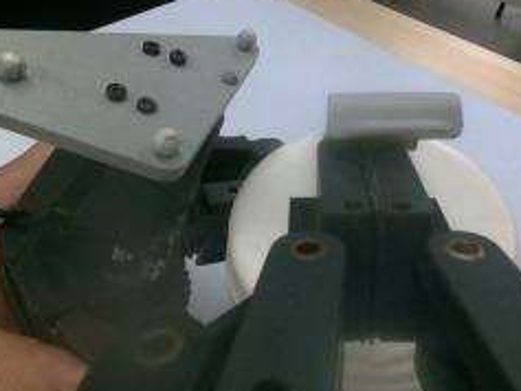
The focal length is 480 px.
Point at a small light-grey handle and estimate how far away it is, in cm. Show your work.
Position in the image: (392, 115)
Edge pixels: (328, 120), (460, 120)
Apparent size = 460 − 328 = 132 px
Physical size ≈ 2.8 cm
Distance = focal length × physical size / apparent size = 480 × 2.8 / 132 = 10.2 cm
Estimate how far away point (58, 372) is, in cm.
11.0
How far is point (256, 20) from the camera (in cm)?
46.1
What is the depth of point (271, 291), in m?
0.060
